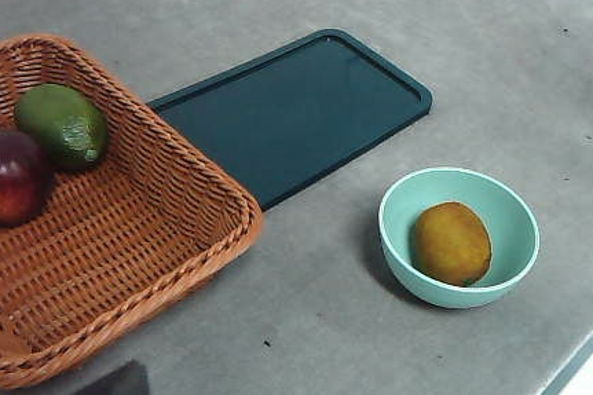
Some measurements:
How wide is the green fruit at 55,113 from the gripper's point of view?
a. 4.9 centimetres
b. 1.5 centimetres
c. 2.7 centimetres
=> a. 4.9 centimetres
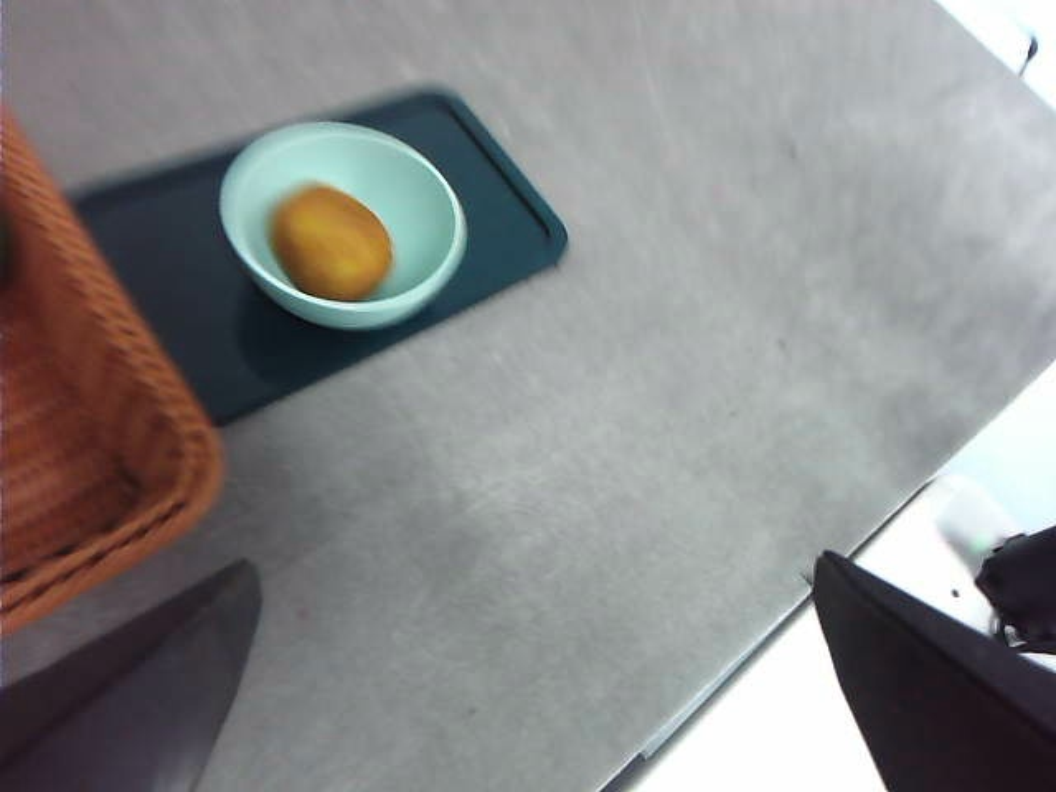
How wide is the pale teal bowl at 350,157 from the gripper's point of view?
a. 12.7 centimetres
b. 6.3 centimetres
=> a. 12.7 centimetres
